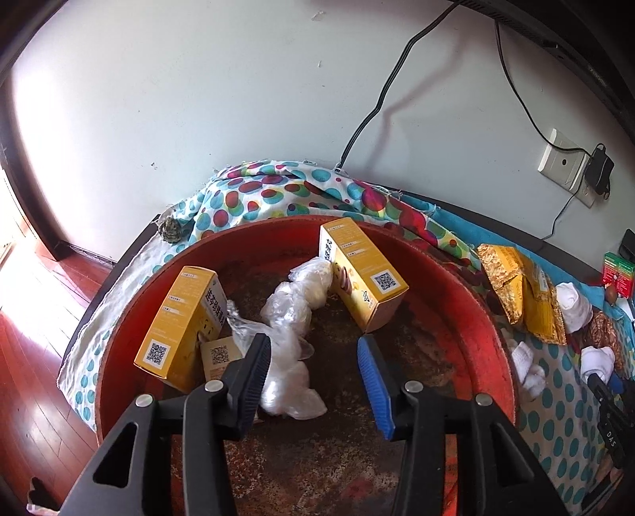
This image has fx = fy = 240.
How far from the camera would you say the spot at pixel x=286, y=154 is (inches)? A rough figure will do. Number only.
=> 14
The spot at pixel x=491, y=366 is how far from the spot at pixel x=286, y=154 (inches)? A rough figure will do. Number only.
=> 15
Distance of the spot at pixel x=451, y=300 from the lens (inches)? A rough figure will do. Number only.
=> 8
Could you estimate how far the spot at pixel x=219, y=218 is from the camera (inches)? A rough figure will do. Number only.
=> 12
